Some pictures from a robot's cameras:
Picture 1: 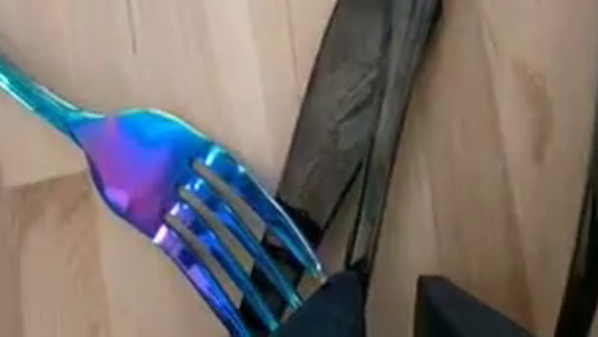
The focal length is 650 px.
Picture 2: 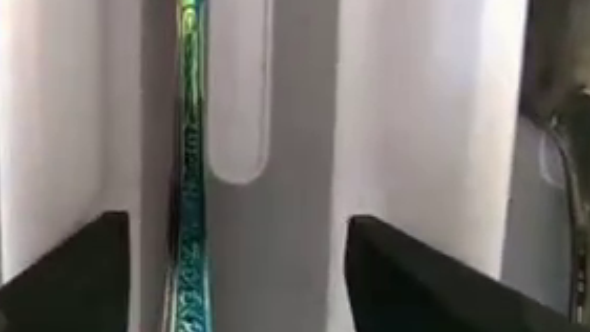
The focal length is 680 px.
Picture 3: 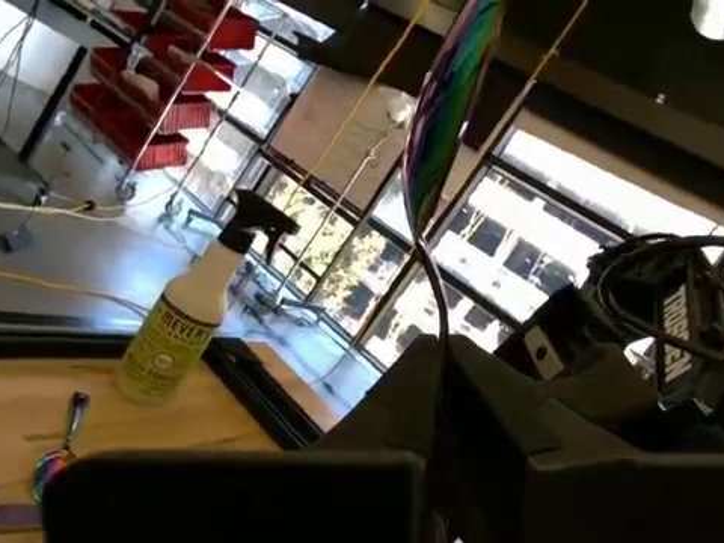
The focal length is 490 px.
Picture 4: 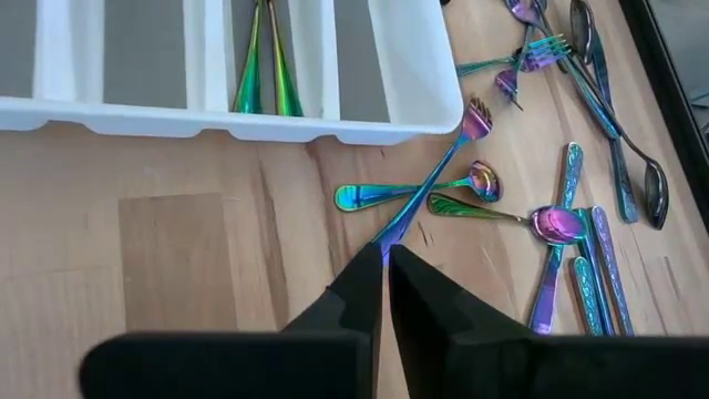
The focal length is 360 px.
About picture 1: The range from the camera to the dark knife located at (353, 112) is 10.9 centimetres.
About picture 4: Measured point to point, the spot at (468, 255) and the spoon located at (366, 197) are 7.7 centimetres apart.
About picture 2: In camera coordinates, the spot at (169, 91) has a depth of 11.3 centimetres.
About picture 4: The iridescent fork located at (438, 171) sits 23.4 centimetres from the camera.
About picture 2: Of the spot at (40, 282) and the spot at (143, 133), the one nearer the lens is the spot at (40, 282).
